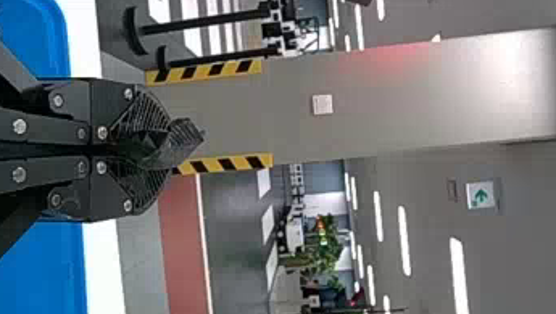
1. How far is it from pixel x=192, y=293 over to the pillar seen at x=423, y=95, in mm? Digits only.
2386
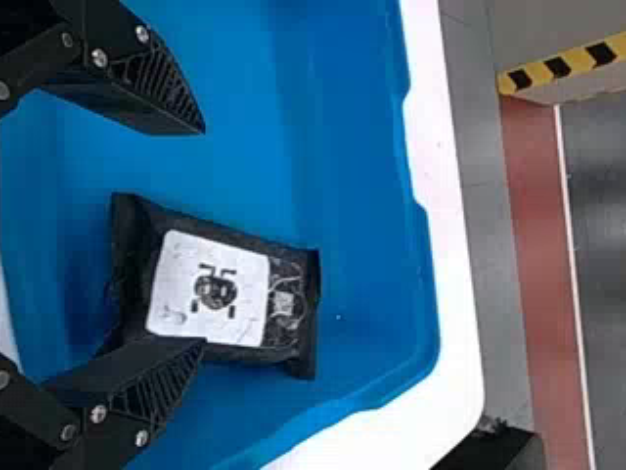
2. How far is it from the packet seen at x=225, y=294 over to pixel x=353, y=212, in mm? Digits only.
125
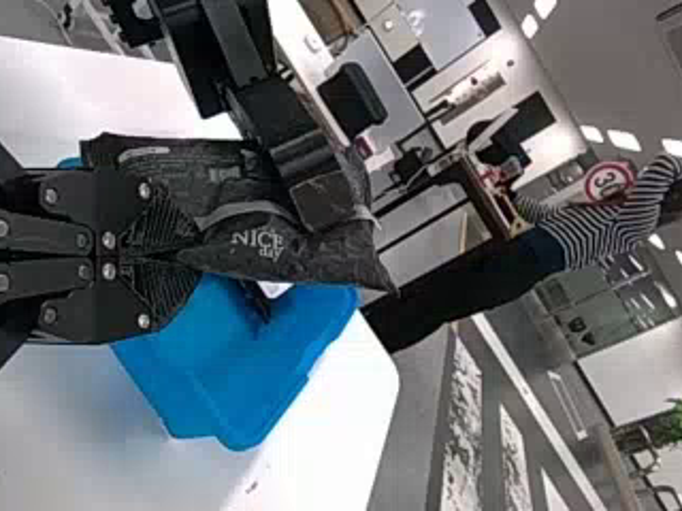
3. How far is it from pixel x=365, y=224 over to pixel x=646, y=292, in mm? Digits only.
7960
